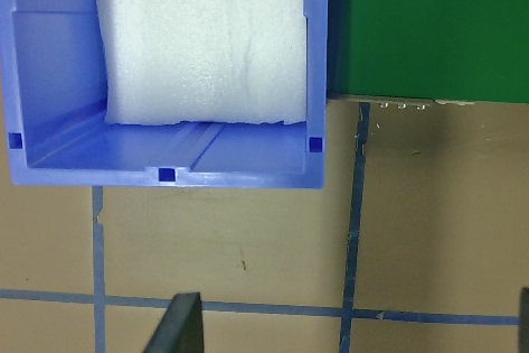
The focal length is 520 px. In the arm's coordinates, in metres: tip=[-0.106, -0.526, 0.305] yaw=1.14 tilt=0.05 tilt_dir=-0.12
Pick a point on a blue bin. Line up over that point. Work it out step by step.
Blue bin: pixel (22, 71)
Going straight down, the gripper lands at: (327, 125)
Offset right in the picture ~ -0.194 m
Offset up in the picture ~ 0.063 m
Picture right, in the arm's axes = (cos(yaw), sin(yaw)) = (cos(1.14), sin(1.14)) = (0.418, 0.909)
Picture up, in the arm's axes = (-sin(yaw), cos(yaw)) = (-0.909, 0.418)
Move = offset right * picture right + offset up * picture up = -0.194 * (0.418, 0.909) + 0.063 * (-0.909, 0.418) = (-0.138, -0.150) m
Target = tip + move = (-0.106, -0.526) + (-0.138, -0.150) = (-0.244, -0.676) m
Distance to move = sqrt((-0.138)**2 + (-0.150)**2) = 0.204 m
Lined up already (within 0.02 m)? 0.204 >= 0.02, so no
